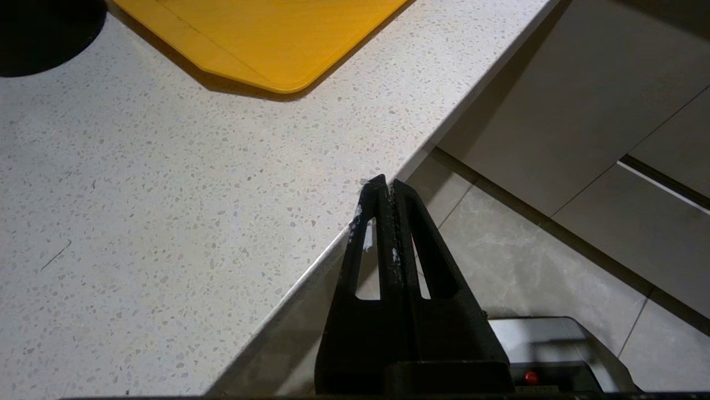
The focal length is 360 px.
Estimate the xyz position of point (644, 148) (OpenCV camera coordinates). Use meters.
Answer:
(0.564, -0.101, 0.699)

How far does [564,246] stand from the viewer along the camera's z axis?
1.114 metres

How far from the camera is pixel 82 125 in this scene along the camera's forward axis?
0.307m

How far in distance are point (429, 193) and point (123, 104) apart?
1.001m

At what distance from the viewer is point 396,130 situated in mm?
298

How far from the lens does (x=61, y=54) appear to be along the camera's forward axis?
33.2 centimetres

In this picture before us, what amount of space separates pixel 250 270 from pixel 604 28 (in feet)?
2.217

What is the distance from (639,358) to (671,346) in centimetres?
9.8

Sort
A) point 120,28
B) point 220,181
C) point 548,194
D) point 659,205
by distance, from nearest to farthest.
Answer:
point 220,181
point 120,28
point 659,205
point 548,194

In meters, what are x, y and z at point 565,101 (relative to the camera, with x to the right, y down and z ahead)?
(0.431, -0.203, 0.738)

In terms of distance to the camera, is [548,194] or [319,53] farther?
[548,194]

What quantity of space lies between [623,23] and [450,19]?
0.409 metres

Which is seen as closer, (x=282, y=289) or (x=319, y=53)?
(x=282, y=289)

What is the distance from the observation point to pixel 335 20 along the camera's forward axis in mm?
347

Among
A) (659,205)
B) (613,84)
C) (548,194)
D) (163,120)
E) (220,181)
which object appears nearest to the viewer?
(220,181)

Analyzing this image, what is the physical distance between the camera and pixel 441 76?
0.321 m

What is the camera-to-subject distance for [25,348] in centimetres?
23.2

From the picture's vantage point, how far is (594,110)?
0.710m

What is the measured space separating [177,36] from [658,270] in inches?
45.42

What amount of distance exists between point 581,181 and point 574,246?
0.334m

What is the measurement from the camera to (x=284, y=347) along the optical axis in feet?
3.305

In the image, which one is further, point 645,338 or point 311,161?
point 645,338

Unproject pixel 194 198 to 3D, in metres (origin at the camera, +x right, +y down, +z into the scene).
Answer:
(-0.122, -0.002, 0.275)
